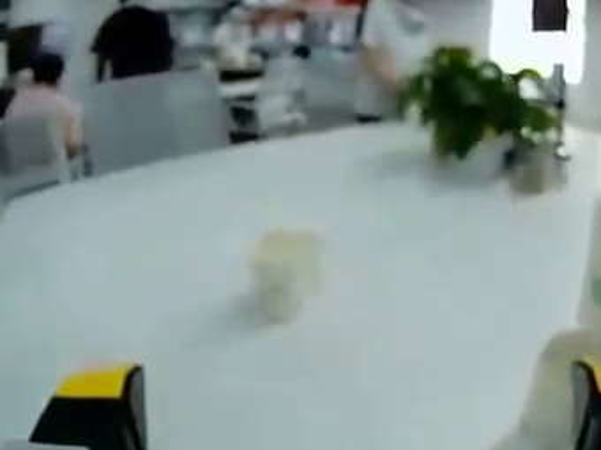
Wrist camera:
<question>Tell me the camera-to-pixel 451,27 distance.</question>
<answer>roughly 5.734 m</answer>
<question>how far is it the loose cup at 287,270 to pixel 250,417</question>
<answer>roughly 0.151 m</answer>
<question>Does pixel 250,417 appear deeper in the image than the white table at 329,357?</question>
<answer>no</answer>
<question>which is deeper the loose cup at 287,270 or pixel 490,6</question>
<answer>pixel 490,6</answer>
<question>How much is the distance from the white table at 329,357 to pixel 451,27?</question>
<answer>roughly 7.038 m</answer>
